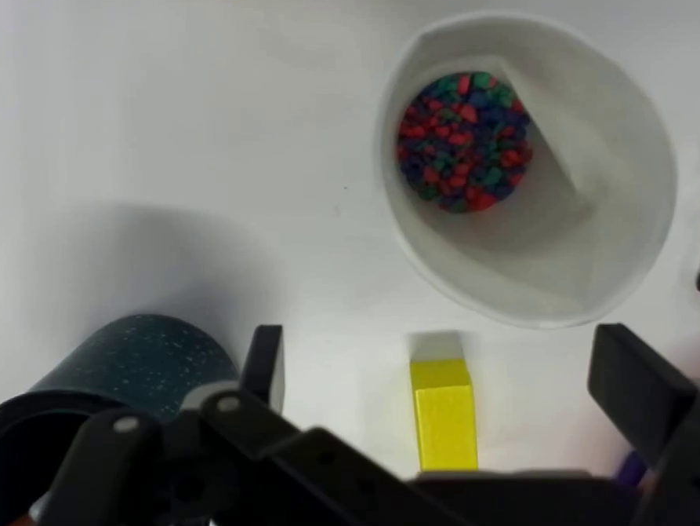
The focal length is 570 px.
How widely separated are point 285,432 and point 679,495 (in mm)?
60

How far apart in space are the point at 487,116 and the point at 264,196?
11.0 cm

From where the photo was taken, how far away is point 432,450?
0.289 metres

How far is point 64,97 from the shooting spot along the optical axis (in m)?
0.269

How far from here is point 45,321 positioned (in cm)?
30.7

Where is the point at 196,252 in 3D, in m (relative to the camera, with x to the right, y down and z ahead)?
(-0.078, -0.005, 0.291)

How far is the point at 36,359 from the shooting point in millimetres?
315

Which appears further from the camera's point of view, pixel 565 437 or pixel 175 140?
pixel 565 437

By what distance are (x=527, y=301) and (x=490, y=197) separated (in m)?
0.090

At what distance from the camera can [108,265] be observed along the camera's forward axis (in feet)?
0.968

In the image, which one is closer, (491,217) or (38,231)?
(491,217)

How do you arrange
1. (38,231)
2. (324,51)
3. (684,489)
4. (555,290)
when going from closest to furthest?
1. (684,489)
2. (555,290)
3. (324,51)
4. (38,231)

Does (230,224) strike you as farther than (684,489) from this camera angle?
Yes

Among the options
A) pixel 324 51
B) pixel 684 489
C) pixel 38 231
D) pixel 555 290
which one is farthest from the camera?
pixel 38 231

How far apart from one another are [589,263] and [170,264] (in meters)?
0.199

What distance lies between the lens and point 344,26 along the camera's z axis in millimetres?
255

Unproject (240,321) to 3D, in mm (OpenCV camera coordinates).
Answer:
(-58, 31, 302)

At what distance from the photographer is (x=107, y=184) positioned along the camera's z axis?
0.924 feet

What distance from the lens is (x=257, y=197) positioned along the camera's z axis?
281 millimetres

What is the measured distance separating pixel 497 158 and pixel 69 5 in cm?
20.4

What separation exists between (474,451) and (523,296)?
0.422ft

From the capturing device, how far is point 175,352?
0.899 ft

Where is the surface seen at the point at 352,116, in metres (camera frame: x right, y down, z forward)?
(0.001, -0.068, 0.267)
